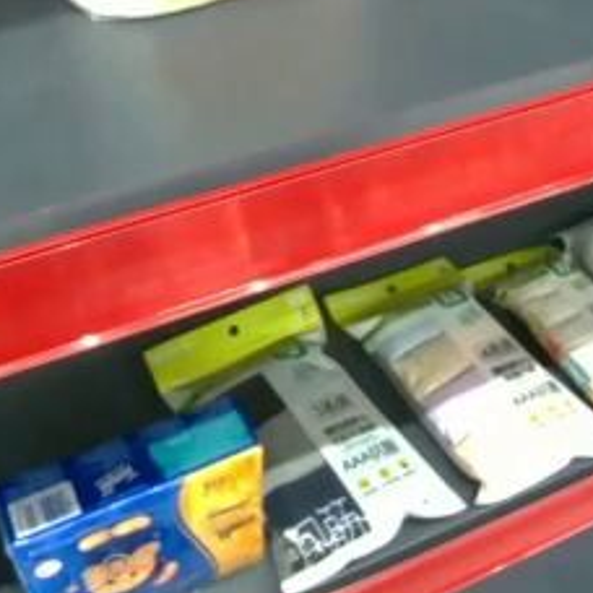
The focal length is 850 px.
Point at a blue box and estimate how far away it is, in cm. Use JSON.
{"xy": [136, 518], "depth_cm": 51.4}
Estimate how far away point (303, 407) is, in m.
0.671
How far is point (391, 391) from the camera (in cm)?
71.3
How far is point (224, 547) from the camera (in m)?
0.579
